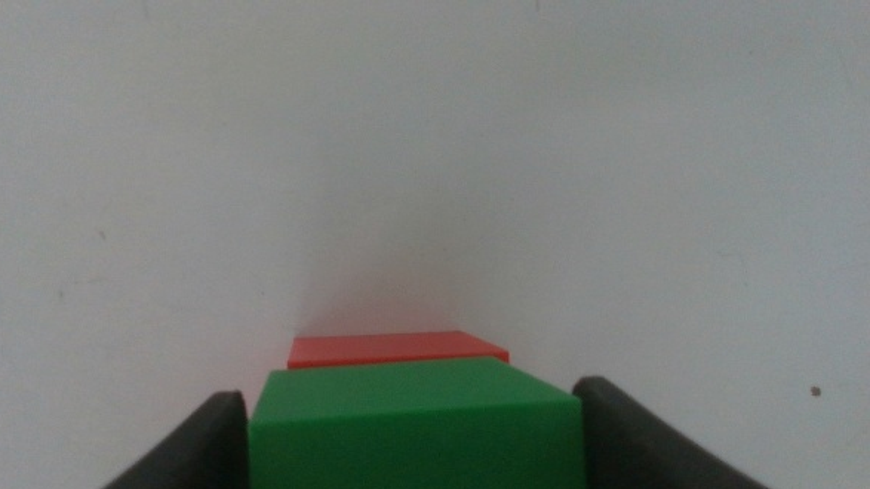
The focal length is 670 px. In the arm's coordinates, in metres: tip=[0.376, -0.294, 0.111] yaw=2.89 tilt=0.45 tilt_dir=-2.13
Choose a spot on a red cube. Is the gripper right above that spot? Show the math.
Red cube: pixel (396, 351)
Where the gripper would land: (424, 431)
Error right in the image ~ 0.004 m
Error up in the image ~ 0.009 m
Image right, in the arm's axes = (cos(yaw), sin(yaw)) = (cos(2.89), sin(2.89)) = (-0.969, 0.249)
Image up, in the arm's axes = (-sin(yaw), cos(yaw)) = (-0.249, -0.969)
Move = error right * image right + error up * image up = 0.004 * (-0.969, 0.249) + 0.009 * (-0.249, -0.969) = (-0.006, -0.008) m
New position = tip + move = (0.376, -0.294) + (-0.006, -0.008) = (0.370, -0.302) m
Length of the move = sqrt((-0.006)**2 + (-0.008)**2) = 0.010 m
Lined up (within 0.02 m)? 0.010 < 0.02, so yes
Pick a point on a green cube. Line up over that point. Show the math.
Green cube: pixel (415, 454)
Where the gripper would land: (424, 431)
Error right in the image ~ -0.004 m
Error up in the image ~ -0.001 m
Image right, in the arm's axes = (cos(yaw), sin(yaw)) = (cos(2.89), sin(2.89)) = (-0.969, 0.249)
Image up, in the arm's axes = (-sin(yaw), cos(yaw)) = (-0.249, -0.969)
Move = error right * image right + error up * image up = -0.004 * (-0.969, 0.249) + (-0.001) * (-0.249, -0.969) = (0.004, 0.000) m
New position = tip + move = (0.376, -0.294) + (0.004, 0.000) = (0.380, -0.294) m
Length of the move = sqrt(0.004**2 + 0.000**2) = 0.004 m
Lined up already (within 0.02 m)? 0.004 < 0.02, so yes
